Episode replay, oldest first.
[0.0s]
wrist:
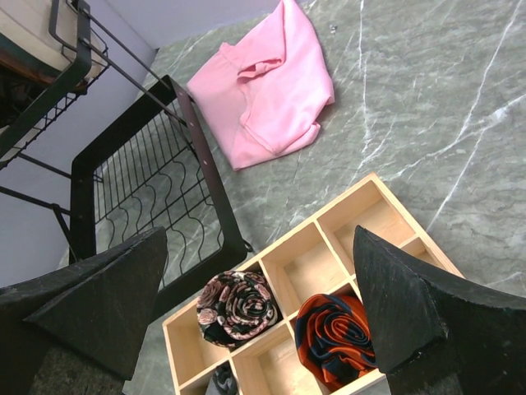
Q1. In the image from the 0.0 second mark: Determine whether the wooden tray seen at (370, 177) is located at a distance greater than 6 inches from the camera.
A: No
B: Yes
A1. B: Yes

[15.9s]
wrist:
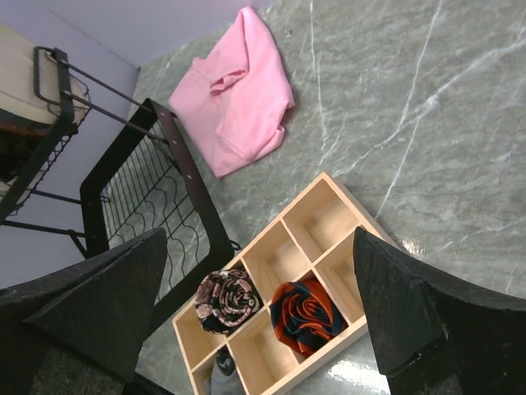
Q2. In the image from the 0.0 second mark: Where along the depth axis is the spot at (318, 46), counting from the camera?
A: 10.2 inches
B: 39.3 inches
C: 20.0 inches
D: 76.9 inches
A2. C: 20.0 inches

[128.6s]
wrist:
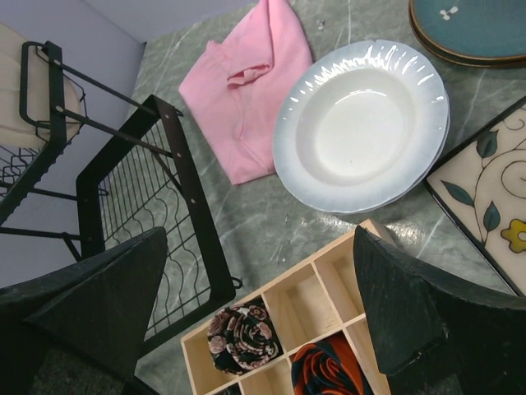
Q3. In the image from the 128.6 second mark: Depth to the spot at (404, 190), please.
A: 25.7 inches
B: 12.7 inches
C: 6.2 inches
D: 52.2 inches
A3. B: 12.7 inches

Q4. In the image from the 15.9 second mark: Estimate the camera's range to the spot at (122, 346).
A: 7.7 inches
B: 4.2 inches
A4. B: 4.2 inches

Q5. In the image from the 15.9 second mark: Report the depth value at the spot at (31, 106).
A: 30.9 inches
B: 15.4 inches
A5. B: 15.4 inches

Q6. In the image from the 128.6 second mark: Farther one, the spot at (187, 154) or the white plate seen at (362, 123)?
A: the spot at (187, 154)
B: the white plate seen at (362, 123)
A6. A: the spot at (187, 154)

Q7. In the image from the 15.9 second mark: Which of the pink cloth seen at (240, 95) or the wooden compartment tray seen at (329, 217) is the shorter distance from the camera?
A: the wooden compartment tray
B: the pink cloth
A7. A: the wooden compartment tray

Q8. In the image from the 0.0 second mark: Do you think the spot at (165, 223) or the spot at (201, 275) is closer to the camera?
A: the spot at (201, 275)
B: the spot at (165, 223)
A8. A: the spot at (201, 275)

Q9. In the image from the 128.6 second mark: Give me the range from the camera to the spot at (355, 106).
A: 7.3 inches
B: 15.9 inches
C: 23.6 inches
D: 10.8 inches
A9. B: 15.9 inches

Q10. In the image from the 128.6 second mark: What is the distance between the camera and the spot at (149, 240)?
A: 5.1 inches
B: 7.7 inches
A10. A: 5.1 inches

